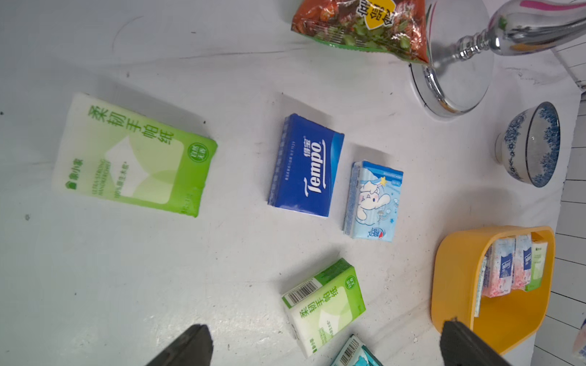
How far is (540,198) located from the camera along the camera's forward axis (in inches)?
18.18

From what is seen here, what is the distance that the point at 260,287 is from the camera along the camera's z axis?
0.224m

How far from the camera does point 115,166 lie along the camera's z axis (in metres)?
0.154

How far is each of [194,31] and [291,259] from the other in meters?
0.192

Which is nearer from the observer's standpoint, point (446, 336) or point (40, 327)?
point (446, 336)

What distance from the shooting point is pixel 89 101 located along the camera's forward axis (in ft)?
0.492

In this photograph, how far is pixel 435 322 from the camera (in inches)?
12.26

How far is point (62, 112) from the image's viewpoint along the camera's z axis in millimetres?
167

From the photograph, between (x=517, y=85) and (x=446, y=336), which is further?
(x=517, y=85)

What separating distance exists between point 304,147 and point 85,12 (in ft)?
0.516

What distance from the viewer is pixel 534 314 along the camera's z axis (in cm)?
35.0

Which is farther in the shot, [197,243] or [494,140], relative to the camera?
[494,140]

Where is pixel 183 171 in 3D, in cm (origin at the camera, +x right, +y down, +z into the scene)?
(-7.0, -0.6, 16.8)

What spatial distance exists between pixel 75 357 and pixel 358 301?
0.717 feet

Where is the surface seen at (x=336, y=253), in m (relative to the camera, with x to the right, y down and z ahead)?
(0.049, 0.072, 0.256)

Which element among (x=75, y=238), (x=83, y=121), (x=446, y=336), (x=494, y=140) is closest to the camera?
(x=446, y=336)

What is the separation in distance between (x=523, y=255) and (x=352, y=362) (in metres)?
0.292

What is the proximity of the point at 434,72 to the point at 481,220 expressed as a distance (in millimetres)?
249

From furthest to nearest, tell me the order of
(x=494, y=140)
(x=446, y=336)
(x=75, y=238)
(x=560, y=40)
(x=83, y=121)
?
(x=494, y=140), (x=560, y=40), (x=75, y=238), (x=83, y=121), (x=446, y=336)

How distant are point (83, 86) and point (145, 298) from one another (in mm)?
139

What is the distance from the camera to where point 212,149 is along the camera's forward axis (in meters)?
0.177

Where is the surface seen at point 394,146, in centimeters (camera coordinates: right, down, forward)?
(12.0, -3.9, 27.9)

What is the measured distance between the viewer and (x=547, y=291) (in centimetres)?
35.3
